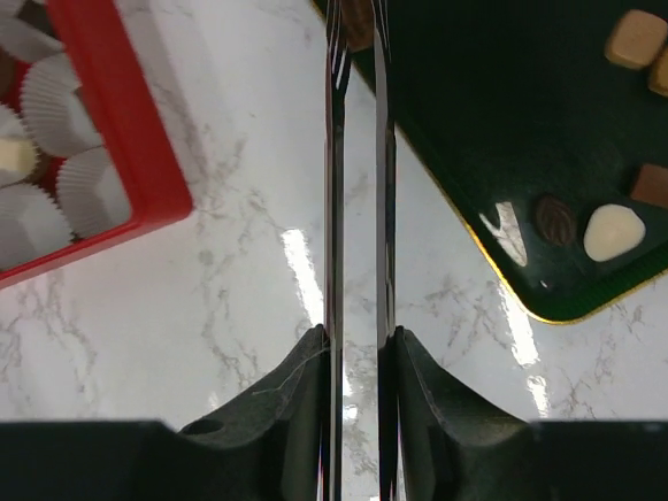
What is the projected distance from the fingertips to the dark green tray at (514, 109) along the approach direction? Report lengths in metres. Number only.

0.178

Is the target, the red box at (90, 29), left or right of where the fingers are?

left

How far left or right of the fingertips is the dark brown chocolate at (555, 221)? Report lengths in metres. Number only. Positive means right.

+0.119

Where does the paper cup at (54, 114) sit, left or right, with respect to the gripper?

left

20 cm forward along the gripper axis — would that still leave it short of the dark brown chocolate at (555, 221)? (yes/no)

no

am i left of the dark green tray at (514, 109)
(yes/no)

yes

